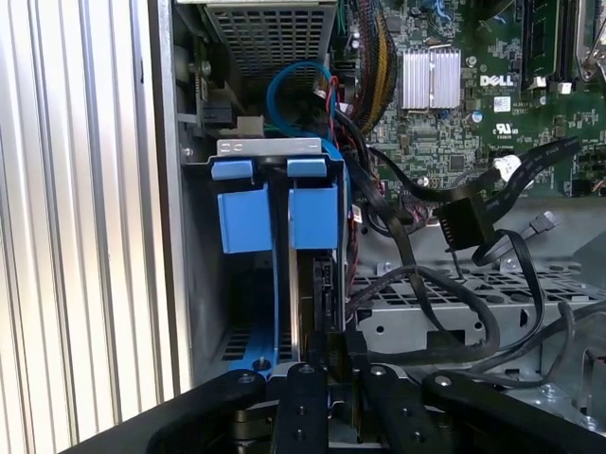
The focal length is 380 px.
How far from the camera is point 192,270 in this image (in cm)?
17.4

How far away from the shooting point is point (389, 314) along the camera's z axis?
8.90 inches

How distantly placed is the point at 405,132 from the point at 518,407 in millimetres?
234

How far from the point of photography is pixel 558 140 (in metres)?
0.29

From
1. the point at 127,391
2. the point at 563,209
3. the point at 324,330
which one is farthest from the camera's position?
the point at 127,391

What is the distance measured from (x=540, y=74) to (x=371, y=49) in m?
0.15

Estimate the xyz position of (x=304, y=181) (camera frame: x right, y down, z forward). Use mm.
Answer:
(0, -22, 162)

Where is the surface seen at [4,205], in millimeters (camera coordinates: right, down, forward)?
(-253, -22, 312)

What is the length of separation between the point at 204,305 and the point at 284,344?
0.05 m

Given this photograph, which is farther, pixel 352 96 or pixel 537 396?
pixel 352 96

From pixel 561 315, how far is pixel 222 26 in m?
0.23

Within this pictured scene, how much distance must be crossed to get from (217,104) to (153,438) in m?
0.14

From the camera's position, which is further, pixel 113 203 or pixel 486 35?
pixel 113 203

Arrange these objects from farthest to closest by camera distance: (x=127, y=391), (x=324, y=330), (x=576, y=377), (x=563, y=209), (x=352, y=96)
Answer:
(x=127, y=391)
(x=563, y=209)
(x=352, y=96)
(x=576, y=377)
(x=324, y=330)

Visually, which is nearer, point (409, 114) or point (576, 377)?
point (576, 377)

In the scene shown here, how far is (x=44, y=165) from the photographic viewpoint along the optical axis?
30.8 cm

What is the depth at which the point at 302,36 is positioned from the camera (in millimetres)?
173

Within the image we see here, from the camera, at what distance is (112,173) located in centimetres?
31.2

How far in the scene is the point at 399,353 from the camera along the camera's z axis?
0.759 feet

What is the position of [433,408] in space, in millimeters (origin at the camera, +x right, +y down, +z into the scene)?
(35, 48, 101)

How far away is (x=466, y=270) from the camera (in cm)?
30.7

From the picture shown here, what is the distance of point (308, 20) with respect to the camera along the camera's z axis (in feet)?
0.51

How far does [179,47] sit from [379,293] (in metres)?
0.19
